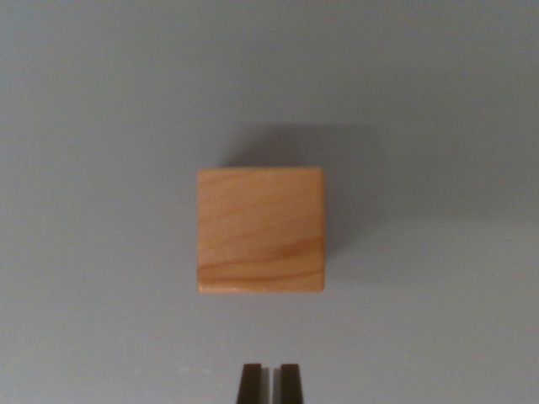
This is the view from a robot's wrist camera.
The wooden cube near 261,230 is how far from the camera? 17.7 centimeters.
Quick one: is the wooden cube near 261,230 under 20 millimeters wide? No.
